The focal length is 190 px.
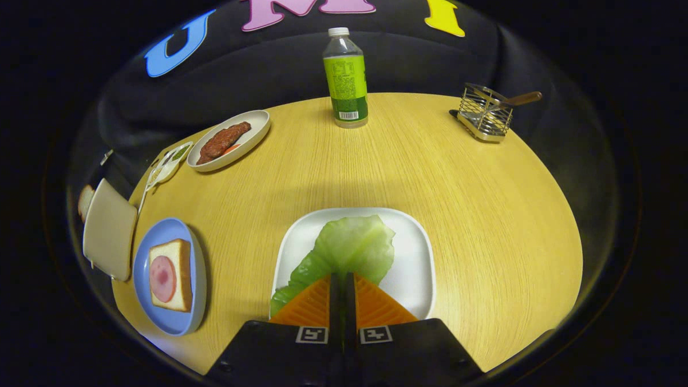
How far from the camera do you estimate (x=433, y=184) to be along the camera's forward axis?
209mm

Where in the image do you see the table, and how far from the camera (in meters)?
[431, 162], 0.236 meters

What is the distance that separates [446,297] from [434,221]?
0.290 ft

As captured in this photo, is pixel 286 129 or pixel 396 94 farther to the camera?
pixel 396 94

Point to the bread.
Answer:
(182, 289)

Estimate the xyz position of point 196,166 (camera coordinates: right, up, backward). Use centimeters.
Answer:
(-27.4, 6.4, -26.7)

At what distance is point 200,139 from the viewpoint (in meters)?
0.35

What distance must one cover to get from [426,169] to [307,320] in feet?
0.75

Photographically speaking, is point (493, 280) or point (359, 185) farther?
point (359, 185)

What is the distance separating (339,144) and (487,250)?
0.860ft

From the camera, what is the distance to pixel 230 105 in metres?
0.45

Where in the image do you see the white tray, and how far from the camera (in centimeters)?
(417, 265), 14.5 centimeters

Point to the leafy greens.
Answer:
(348, 248)

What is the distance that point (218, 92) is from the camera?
0.40 meters

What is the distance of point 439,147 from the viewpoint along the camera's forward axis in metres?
0.26

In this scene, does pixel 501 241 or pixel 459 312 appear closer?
pixel 459 312

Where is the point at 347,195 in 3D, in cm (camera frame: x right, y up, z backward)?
(0.4, -0.3, -21.3)

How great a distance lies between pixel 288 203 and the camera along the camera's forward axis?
0.22 meters

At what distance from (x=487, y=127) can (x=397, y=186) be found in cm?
23.8

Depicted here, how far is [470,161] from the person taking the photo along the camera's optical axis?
0.23m

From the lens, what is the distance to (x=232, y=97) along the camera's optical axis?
0.43 metres
